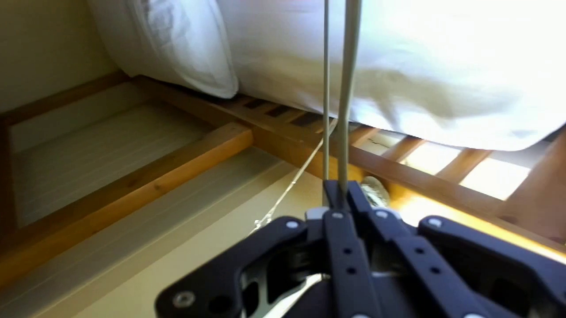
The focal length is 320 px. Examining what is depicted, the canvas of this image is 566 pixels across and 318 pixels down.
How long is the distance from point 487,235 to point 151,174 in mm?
704

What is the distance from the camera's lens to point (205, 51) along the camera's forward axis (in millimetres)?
904

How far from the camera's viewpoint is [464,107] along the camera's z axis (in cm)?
45.6

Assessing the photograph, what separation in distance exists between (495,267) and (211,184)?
0.746 metres

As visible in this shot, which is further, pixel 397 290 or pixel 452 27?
pixel 452 27

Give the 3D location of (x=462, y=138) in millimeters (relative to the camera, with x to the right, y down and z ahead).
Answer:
(275, -35, 503)

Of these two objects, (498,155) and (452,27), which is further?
(498,155)

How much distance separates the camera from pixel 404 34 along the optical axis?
462 mm

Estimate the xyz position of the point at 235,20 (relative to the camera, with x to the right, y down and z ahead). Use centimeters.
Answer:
(-12.3, -35.1, 81.0)

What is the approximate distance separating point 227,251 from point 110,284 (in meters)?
0.603

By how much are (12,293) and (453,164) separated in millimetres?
809

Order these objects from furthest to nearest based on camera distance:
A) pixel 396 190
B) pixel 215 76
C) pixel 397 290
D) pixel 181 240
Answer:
pixel 215 76 > pixel 181 240 > pixel 396 190 > pixel 397 290

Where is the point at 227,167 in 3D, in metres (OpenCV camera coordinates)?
(-0.152, 0.017, 0.855)

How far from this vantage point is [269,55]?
0.772m

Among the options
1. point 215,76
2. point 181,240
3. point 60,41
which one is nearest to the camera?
point 181,240

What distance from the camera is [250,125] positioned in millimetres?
788

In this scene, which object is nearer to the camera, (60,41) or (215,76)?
(215,76)

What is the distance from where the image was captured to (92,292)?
1.914 ft

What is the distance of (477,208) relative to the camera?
1.287 feet

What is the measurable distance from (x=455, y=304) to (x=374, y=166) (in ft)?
1.441

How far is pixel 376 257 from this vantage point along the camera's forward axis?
0.382 feet

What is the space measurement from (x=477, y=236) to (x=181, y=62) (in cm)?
93.4

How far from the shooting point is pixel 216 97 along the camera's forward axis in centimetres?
99.8
